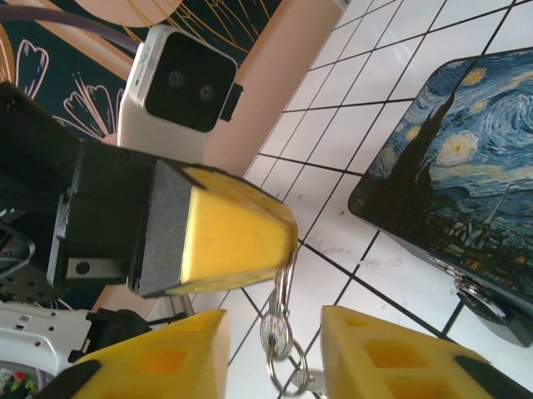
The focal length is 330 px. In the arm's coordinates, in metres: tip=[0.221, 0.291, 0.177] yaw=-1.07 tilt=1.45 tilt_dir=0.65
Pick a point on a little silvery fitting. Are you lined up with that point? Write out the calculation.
Little silvery fitting: at (475, 297)
Spot straight below the gripper: below the image
Error right in the image ~ 0.023 m
Error up in the image ~ 0.053 m
Image right, in the arm's axes = (cos(yaw), sin(yaw)) = (cos(-1.07), sin(-1.07)) = (0.480, -0.877)
Image up, in the arm's axes = (-sin(yaw), cos(yaw)) = (0.877, 0.480)
Move = error right * image right + error up * image up = 0.023 * (0.480, -0.877) + 0.053 * (0.877, 0.480) = (0.058, 0.005) m
Target = tip + move = (0.221, 0.291) + (0.058, 0.005) = (0.279, 0.296) m
Length of the move = sqrt(0.058**2 + 0.005**2) = 0.058 m
Lined up (within 0.02 m)? 0.058 >= 0.02, so no
